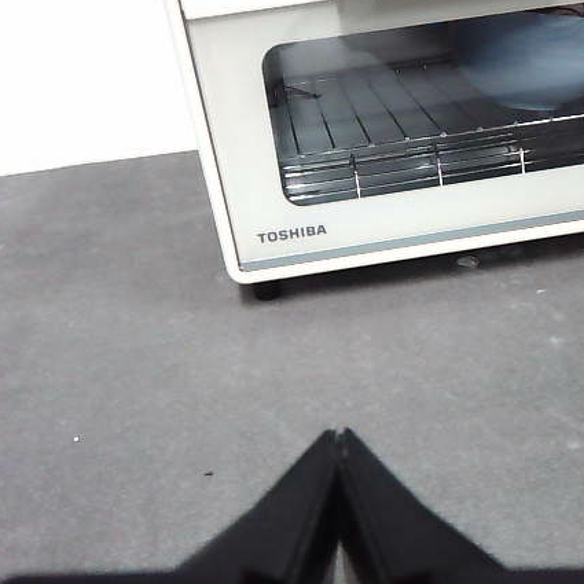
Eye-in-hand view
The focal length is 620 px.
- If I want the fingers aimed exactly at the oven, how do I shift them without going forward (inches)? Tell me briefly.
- Shift it 4.6 in to the right and 2.0 in up.
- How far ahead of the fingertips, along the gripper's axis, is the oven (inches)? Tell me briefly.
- Looks like 10.6 in.
